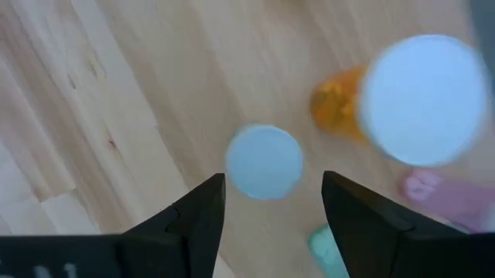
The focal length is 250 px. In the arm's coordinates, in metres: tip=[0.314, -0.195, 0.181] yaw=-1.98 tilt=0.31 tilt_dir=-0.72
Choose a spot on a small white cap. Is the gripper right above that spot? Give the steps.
Small white cap: at (264, 161)
Where the gripper would land: (273, 182)
Error right in the picture ≈ -0.008 m
Error up in the picture ≈ 0.013 m
Picture right, in the arm's axes = (cos(yaw), sin(yaw)) = (cos(-1.98), sin(-1.98)) = (-0.398, -0.917)
Picture up, in the arm's axes = (-sin(yaw), cos(yaw)) = (0.917, -0.398)
Move = error right · picture right + error up · picture up = -0.008 · (-0.398, -0.917) + 0.013 · (0.917, -0.398) = (0.015, 0.002) m
New position = tip + move = (0.314, -0.195) + (0.015, 0.002) = (0.329, -0.193) m
Length of the move = √(0.015² + 0.002²) = 0.015 m
Lined up (within 0.02 m)? 0.015 < 0.02, so yes
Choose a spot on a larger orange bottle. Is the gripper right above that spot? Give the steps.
Larger orange bottle: at (421, 100)
Where the gripper would land: (273, 182)
Error right in the picture ≈ 0.041 m
Error up in the picture ≈ 0.033 m
Picture right, in the arm's axes = (cos(yaw), sin(yaw)) = (cos(-1.98), sin(-1.98)) = (-0.398, -0.917)
Picture up, in the arm's axes = (-sin(yaw), cos(yaw)) = (0.917, -0.398)
Move = error right · picture right + error up · picture up = 0.041 · (-0.398, -0.917) + 0.033 · (0.917, -0.398) = (0.014, -0.051) m
New position = tip + move = (0.314, -0.195) + (0.014, -0.051) = (0.328, -0.246) m
Length of the move = √(0.014² + (-0.051)²) = 0.053 m
Lined up (within 0.02 m)? 0.053 ≥ 0.02, so no
